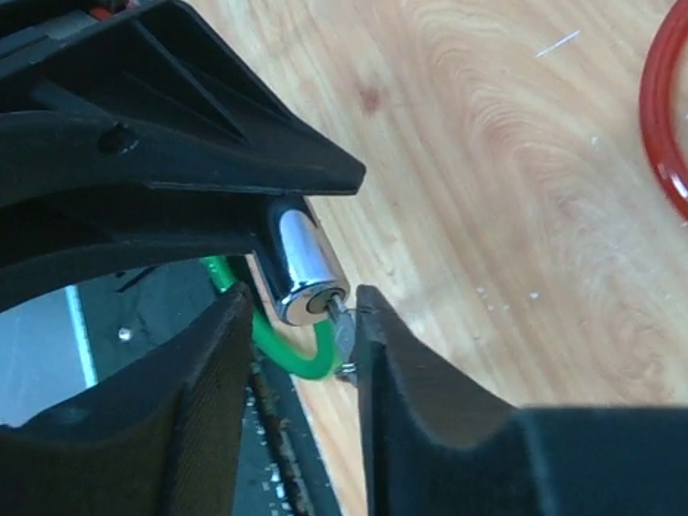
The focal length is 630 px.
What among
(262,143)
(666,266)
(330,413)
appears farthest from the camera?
(330,413)

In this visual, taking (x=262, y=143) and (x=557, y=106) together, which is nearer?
(x=262, y=143)

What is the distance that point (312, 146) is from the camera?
18.8 centimetres

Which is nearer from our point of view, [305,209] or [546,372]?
[305,209]

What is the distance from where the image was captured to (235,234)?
190 mm

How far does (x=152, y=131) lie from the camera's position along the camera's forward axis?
0.15 metres

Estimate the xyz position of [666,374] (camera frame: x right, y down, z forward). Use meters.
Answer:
(0.131, 0.047, 0.263)

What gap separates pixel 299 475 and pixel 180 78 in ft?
0.81

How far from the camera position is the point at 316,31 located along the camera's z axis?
0.39m

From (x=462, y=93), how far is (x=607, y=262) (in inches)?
4.48

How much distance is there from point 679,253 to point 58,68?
0.24 m

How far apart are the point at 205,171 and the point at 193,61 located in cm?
4.5

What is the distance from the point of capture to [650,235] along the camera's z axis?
272 mm

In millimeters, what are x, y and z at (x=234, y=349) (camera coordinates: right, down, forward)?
(-21, 17, 120)

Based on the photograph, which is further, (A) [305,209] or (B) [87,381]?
(B) [87,381]

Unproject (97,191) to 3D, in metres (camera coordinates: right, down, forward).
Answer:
(-0.069, -0.019, 0.174)

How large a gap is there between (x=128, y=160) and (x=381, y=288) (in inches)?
8.10

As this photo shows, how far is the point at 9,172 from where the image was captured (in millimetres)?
124

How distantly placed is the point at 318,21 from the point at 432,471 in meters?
0.38

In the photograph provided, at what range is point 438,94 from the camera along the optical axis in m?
0.33

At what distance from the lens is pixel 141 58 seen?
0.547 ft

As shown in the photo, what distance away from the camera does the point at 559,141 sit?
0.976ft

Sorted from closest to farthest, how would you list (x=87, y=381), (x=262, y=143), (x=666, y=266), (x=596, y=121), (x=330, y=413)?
(x=262, y=143)
(x=666, y=266)
(x=596, y=121)
(x=330, y=413)
(x=87, y=381)
